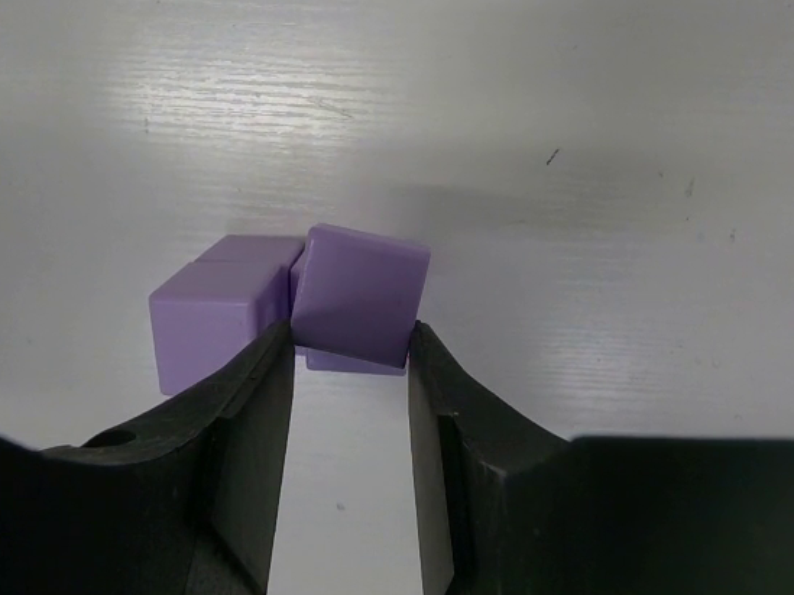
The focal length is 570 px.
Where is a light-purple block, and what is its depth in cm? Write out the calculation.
Position in the image: (362, 281)
Opposite edges: (345, 355), (371, 234)
Size in the image = √((371 - 345)² + (355 - 234)²) = 124 px
Real size ≈ 3.0 cm
Distance from the camera = focal length × real size / size in the image = 570 × 3.0 / 124 = 13.8 cm
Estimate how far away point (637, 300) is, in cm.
19.9
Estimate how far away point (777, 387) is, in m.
0.204
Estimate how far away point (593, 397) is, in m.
0.211
